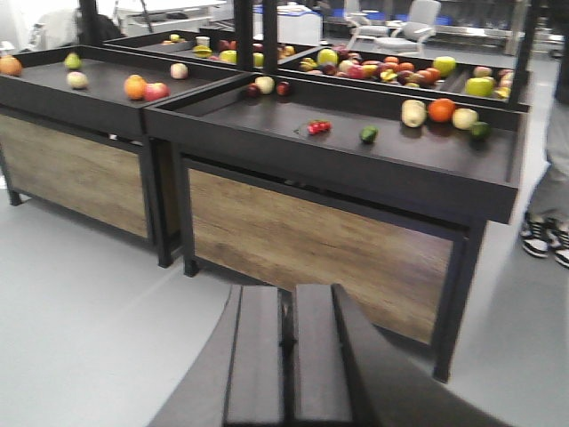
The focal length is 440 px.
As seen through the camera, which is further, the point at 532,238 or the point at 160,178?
the point at 532,238

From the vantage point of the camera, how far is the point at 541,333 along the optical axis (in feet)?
5.329

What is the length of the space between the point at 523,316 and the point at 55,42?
2.801m

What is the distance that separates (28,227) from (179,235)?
0.805m

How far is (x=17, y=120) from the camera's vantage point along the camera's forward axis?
197.3 cm

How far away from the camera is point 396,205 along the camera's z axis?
120.8 centimetres

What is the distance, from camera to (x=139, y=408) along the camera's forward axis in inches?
51.10

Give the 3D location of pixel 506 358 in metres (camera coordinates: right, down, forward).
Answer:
(0.758, 0.549, 1.511)

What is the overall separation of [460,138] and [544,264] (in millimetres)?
932

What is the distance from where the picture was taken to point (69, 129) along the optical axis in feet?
5.928

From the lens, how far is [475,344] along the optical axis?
1564mm

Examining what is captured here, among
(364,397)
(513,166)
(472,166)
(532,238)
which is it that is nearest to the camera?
(364,397)

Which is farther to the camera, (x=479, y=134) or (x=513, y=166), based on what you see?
(x=479, y=134)

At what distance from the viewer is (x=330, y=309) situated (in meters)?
0.110

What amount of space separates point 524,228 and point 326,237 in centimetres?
127.3

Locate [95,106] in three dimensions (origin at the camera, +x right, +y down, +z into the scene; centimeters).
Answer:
(-67.5, -33.1, 158.2)

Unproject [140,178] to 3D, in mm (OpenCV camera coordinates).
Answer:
(-564, -79, 1722)

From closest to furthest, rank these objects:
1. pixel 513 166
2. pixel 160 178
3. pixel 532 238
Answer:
pixel 513 166
pixel 160 178
pixel 532 238

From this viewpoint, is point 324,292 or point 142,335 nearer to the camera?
point 324,292

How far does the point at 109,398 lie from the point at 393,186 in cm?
103.9

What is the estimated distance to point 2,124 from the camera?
6.711ft

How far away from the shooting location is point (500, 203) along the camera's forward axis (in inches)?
41.09

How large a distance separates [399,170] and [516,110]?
0.754 m
